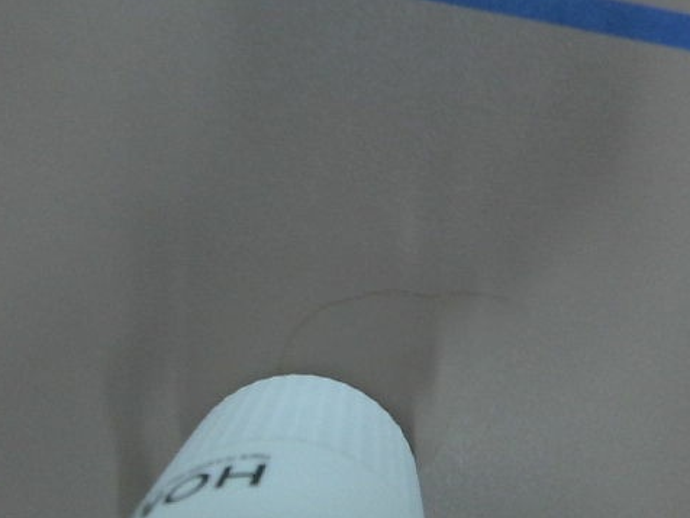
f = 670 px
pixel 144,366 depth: 22.6 cm.
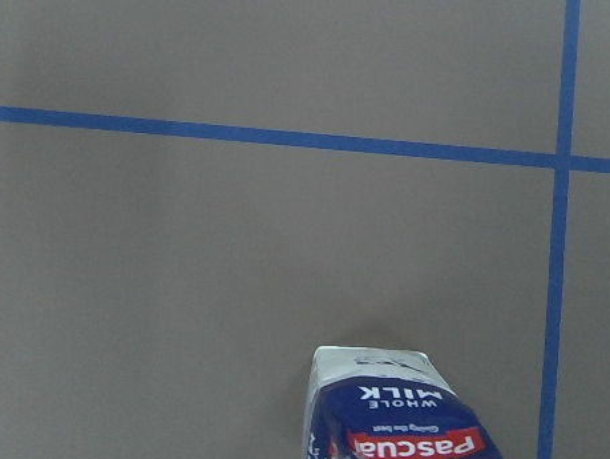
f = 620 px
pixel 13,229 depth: 41.9 cm.
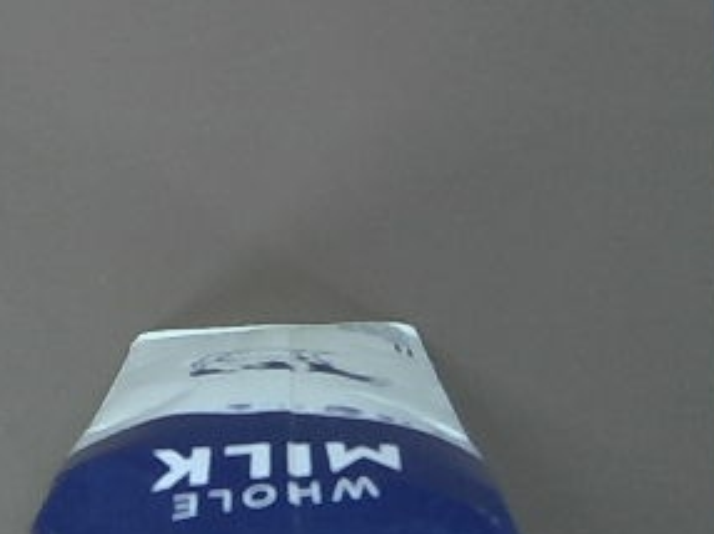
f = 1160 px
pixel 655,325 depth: 31.6 cm.
